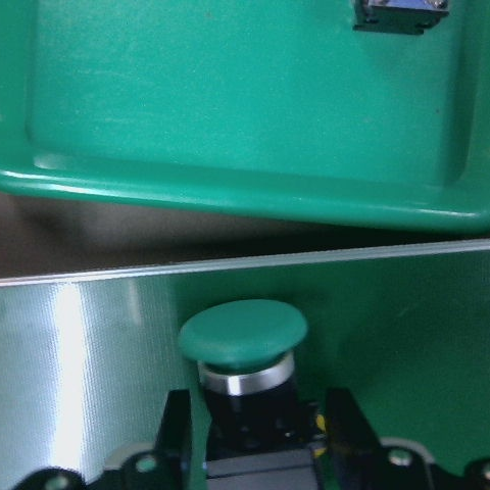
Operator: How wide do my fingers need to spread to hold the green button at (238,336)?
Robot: approximately 4.0 centimeters
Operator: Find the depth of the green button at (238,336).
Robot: approximately 14.0 centimeters
